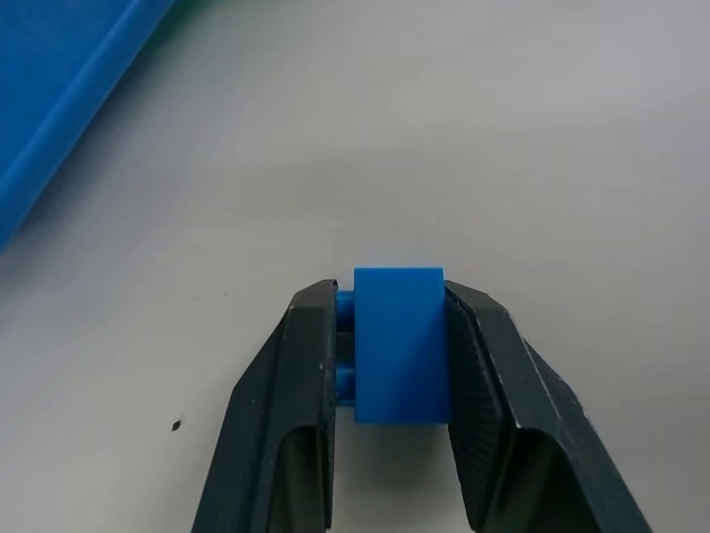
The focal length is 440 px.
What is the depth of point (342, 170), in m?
0.127
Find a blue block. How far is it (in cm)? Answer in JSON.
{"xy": [403, 388], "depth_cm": 8.0}
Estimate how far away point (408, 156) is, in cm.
12.6
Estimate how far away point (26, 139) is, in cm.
10.1
